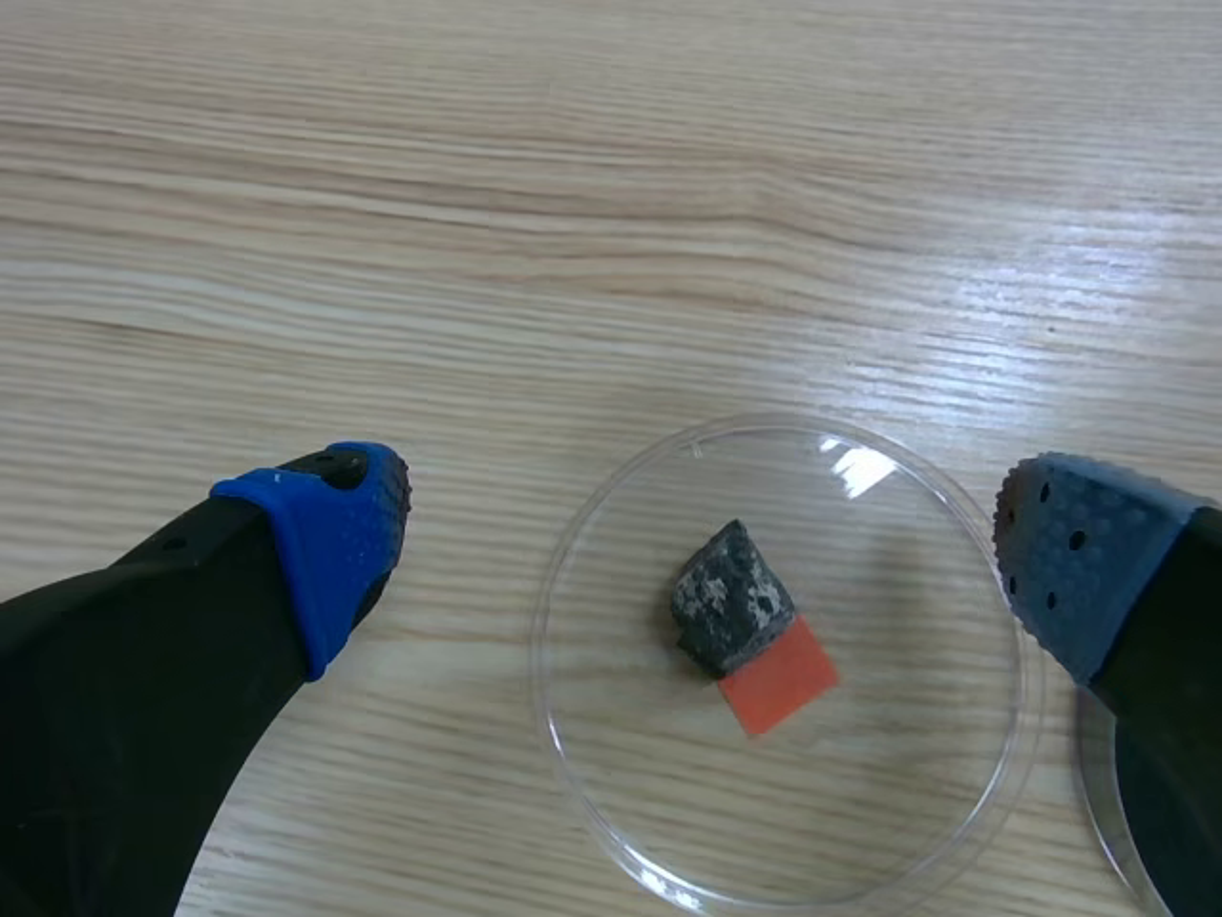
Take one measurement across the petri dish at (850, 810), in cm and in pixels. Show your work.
Actual size ≈ 10.1 cm
Edges: (533, 665), (1041, 665)
Size in the image = 1041 - 533 = 508 px
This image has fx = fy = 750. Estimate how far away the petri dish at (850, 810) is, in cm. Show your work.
Depth = focal length · actual size / size in the image = 750 · 10.1 / 508 = 14.9 cm
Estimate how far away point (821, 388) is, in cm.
15.8
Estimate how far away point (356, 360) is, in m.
0.166
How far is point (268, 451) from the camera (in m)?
0.165
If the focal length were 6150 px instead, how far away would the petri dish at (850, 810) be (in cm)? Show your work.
Depth = focal length · actual size / size in the image = 6150 · 10.1 / 508 = 122.3 cm
